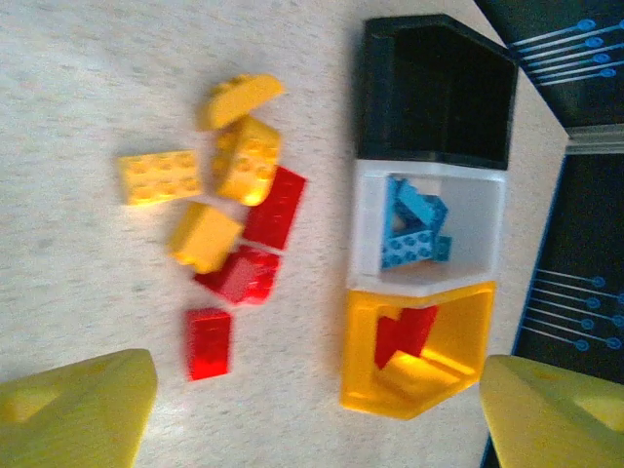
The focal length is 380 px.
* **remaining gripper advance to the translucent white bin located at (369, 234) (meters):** 0.24
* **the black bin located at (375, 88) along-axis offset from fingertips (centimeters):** 29
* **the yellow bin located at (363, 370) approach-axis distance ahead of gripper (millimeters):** 200
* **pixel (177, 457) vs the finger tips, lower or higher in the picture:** lower
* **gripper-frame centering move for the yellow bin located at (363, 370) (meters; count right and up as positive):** (+0.04, -0.21)
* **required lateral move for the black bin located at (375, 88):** right
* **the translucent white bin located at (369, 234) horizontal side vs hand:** right
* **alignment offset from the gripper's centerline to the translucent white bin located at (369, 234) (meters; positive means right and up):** (+0.05, -0.09)
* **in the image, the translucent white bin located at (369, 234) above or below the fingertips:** above
